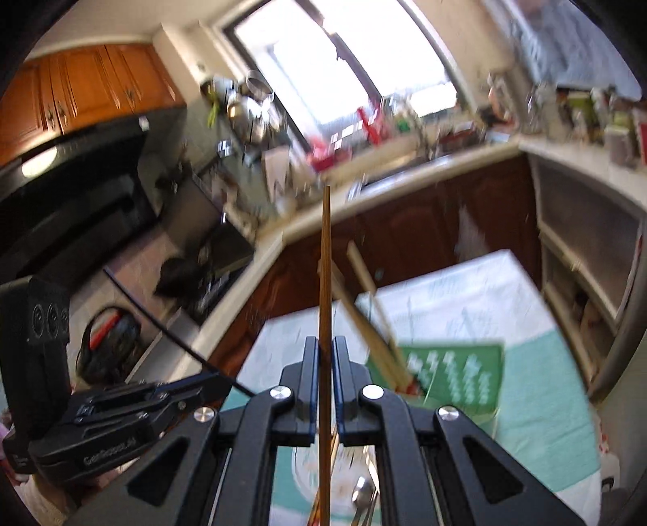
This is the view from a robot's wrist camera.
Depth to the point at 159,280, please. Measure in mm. Around 1000 millimetres.
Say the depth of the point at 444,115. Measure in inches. Around 45.6 inches.
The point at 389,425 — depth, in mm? Around 59 millimetres.
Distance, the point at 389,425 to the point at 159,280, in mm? Around 1240 millimetres.
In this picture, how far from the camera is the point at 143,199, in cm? Around 96.6 centimetres.
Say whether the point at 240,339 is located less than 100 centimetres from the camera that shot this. Yes.
